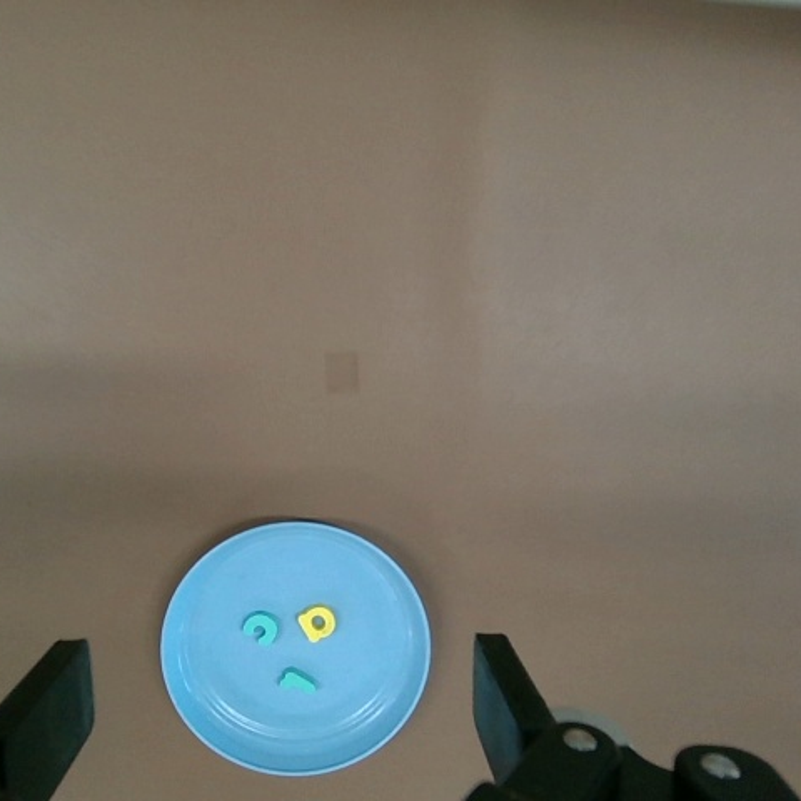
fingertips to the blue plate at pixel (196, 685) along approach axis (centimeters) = 31.6
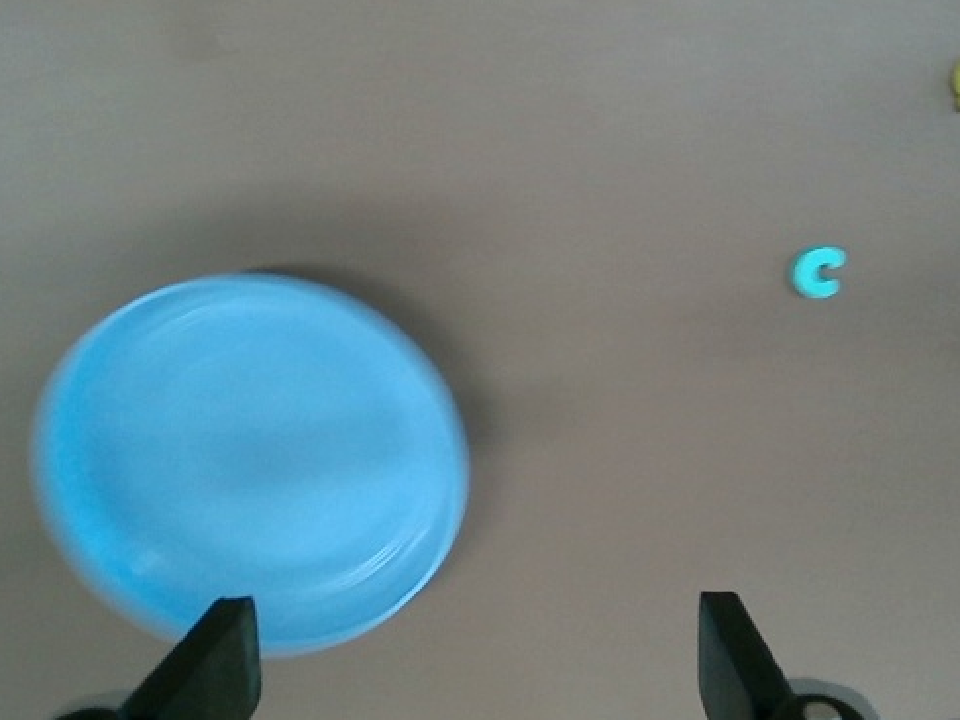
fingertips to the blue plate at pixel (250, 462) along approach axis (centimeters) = 22.2
